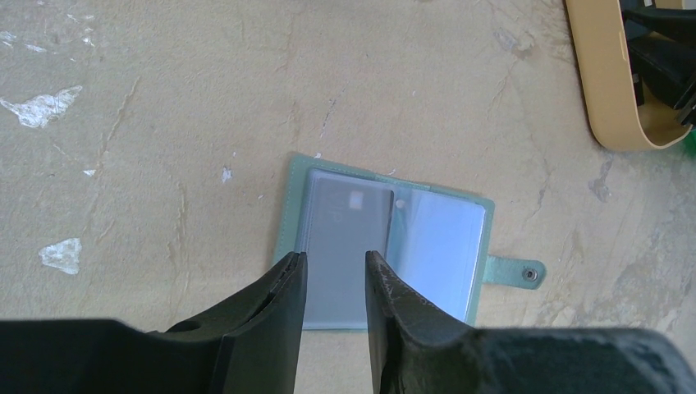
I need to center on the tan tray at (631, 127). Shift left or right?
Pretty sure it's right.
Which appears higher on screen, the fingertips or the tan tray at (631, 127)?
The tan tray at (631, 127) is higher in the image.
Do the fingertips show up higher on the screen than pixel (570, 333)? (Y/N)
Y.
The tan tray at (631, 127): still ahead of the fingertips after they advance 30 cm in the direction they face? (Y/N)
N
